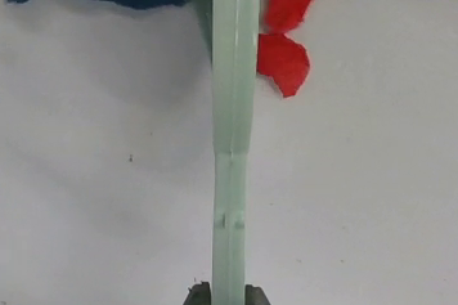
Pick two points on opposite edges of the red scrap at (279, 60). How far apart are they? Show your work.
Real size ≈ 1.9 cm
Edge pixels: (269, 78), (292, 41)
Size in pixels = √((292 - 269)² + (78 - 41)²) = 44 px
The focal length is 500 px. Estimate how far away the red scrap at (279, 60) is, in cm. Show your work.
Distance = focal length × real size / size in pixels = 500 × 1.9 / 44 = 21.6 cm
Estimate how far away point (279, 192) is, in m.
0.244
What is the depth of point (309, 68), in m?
0.224
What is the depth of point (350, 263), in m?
0.251
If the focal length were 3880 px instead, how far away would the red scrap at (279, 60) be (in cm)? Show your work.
Distance = focal length × real size / size in pixels = 3880 × 1.9 / 44 = 167.5 cm
